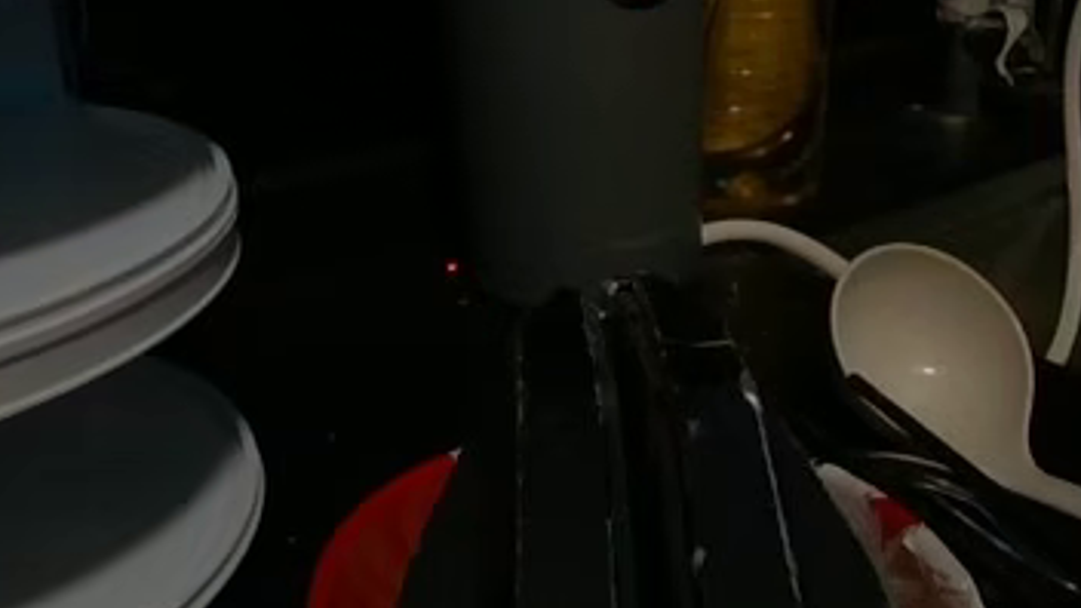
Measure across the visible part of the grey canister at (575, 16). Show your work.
Actual span ~ 10.2 cm
Opposite edges: (451, 21), (700, 11)
Span in the image = sqrt((700 - 451)**2 + (21 - 11)**2) = 249 px
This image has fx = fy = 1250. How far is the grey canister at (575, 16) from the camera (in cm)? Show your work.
Depth = focal length * actual span / span in the image = 1250 * 10.2 / 249 = 51.2 cm
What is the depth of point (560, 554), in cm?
7.3
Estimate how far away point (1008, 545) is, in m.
0.344
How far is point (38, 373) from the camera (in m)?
0.276
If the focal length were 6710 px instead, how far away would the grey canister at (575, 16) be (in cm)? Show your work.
Depth = focal length * actual span / span in the image = 6710 * 10.2 / 249 = 274.9 cm
